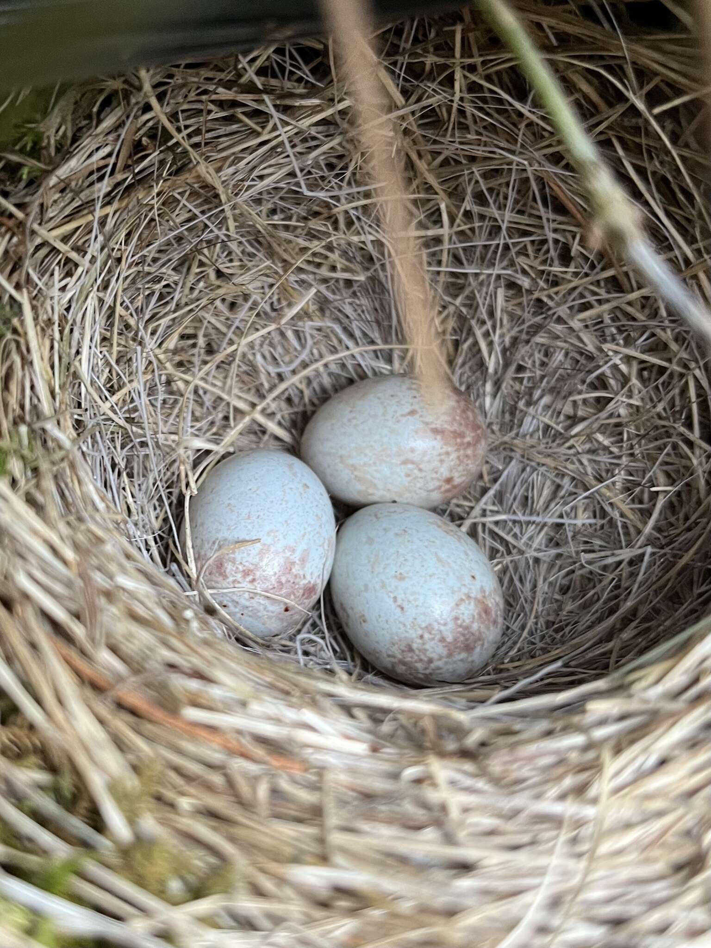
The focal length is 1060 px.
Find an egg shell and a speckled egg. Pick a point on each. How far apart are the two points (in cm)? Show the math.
Egg shell: at (277, 532), depth: about 11.6 cm
Speckled egg: at (396, 444), depth: about 12.6 cm
Gap in the image plane: about 1.7 cm
Depth gap = 12.6 - 11.6 = 1.0 cm
Straight-line distance = sqrt(gap in the image plane^2 + depth gap^2) = sqrt(1.7^2 + 1.0^2) = 2.0 cm
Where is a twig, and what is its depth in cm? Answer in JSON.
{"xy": [167, 717], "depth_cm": 8.3}
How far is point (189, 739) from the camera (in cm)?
8.3
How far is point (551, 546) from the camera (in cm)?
13.2
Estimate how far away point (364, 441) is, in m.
0.13
